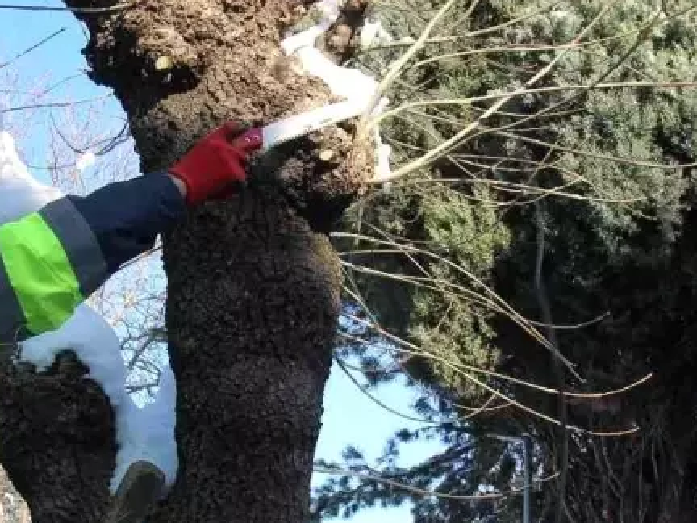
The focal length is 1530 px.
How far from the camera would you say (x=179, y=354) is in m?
3.72

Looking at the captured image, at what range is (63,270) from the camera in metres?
2.63

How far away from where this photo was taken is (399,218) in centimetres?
1064

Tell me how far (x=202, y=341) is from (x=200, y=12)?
0.91m

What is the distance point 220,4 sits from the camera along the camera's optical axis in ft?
13.4

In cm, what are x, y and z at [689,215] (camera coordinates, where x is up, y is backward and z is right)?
(30, -1061, 231)

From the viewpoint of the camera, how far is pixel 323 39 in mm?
4532

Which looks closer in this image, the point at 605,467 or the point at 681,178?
the point at 681,178

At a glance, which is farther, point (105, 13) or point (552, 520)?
point (552, 520)

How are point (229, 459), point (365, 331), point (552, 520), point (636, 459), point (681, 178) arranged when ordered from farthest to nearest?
point (552, 520) → point (636, 459) → point (681, 178) → point (365, 331) → point (229, 459)

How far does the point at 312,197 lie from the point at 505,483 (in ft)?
43.1

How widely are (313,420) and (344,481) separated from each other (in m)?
13.5

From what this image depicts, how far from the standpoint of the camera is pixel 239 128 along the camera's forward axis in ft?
10.7

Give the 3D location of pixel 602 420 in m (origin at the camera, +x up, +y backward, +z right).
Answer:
(-1.20, -11.64, 1.91)

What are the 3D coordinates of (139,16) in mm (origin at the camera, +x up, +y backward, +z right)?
(640, -4033, -550)

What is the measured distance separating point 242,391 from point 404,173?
41.8 inches

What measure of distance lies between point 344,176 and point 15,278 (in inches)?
57.5

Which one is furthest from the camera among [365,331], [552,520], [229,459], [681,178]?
[552,520]

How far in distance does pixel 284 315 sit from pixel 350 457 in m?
13.4

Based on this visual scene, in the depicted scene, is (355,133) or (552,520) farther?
(552,520)

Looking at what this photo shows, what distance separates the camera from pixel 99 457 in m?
3.66

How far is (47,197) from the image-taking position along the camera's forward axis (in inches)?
156

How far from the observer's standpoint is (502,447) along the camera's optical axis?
14.8 metres
